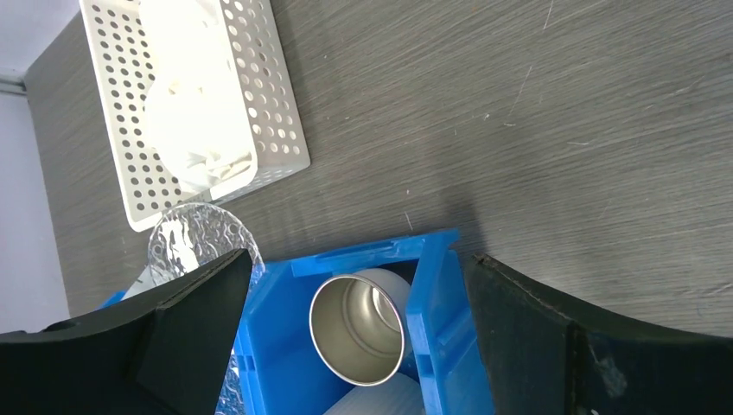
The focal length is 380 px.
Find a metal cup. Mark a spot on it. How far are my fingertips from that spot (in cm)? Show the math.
Where the fingertips would meet: pixel (354, 257), depth: about 14.9 cm
Metal cup: pixel (360, 337), depth: about 29.4 cm
Ahead = object depth - fingertip depth = 29.4 - 14.9 = 14.5 cm
Right of the fingertips: about 0.1 cm
Down from the fingertips: about 8.0 cm
Total distance = sqrt(ahead^2 + right^2 + down^2) = sqrt(14.5^2 + 0.1^2 + 8.0^2) = 16.6 cm
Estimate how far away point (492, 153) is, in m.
0.283
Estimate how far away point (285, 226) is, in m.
0.396
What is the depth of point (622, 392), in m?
0.060
